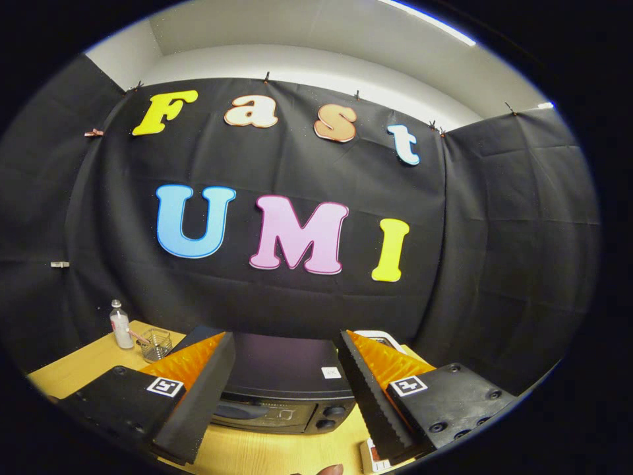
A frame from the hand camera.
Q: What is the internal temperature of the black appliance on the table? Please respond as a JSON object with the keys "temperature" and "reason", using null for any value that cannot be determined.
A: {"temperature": null, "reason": "The internal temperature of the appliance cannot be determined from a photo."}
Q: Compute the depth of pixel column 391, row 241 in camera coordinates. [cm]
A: 92.4 cm
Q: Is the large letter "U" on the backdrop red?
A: No, the large letter "U" is blue.
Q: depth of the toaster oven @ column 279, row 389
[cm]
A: 23.3 cm
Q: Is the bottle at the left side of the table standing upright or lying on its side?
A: The bottle is standing upright.
